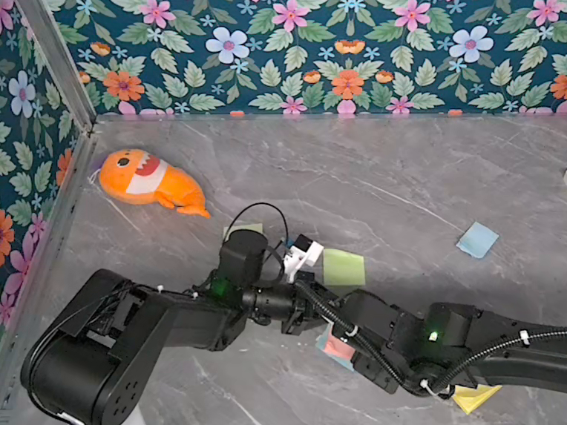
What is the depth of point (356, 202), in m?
1.089
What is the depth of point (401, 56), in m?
1.141
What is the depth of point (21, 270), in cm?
102.5
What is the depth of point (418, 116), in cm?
125.6
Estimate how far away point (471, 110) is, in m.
1.261
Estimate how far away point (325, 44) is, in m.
1.120
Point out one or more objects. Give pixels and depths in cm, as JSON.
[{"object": "orange clownfish plush toy", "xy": [138, 176], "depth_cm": 101.7}]
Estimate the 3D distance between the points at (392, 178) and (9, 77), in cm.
75.2
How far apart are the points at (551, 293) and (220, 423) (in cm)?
60.2
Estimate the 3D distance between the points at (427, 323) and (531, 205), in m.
0.583
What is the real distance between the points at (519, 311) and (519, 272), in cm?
7.4
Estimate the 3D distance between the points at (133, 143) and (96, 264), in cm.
30.1
